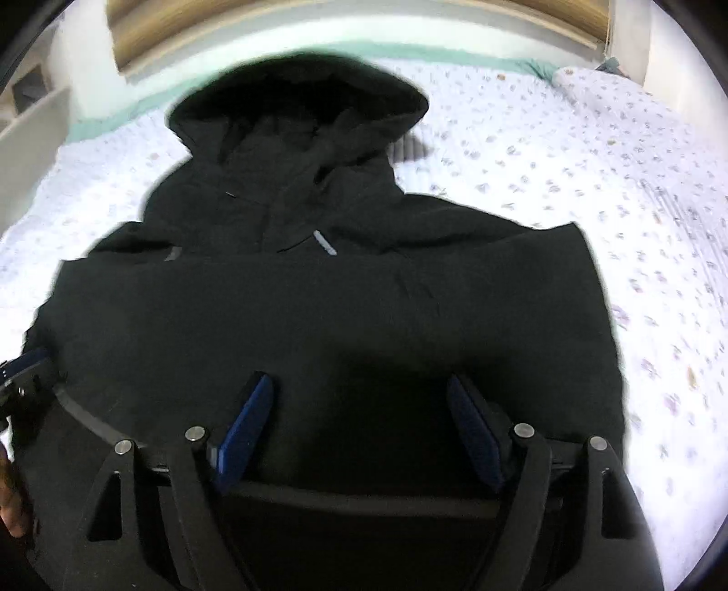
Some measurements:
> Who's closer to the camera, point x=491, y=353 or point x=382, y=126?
point x=491, y=353
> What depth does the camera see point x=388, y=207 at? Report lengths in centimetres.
16.3 centimeters
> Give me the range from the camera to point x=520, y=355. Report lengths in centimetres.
11.5 centimeters
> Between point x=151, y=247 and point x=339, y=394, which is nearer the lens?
point x=339, y=394
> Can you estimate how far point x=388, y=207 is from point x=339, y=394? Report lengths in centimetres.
11.2 centimeters
